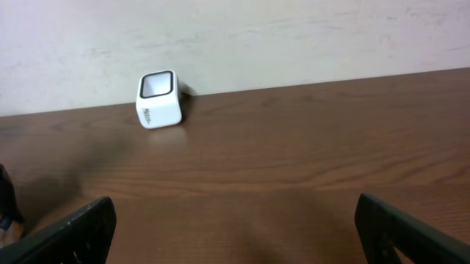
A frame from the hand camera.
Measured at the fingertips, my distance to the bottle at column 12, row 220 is 352 mm.
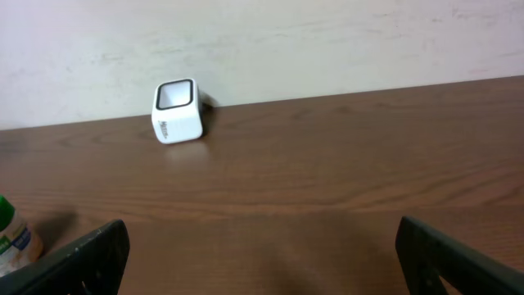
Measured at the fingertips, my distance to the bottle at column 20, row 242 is 357 mm.
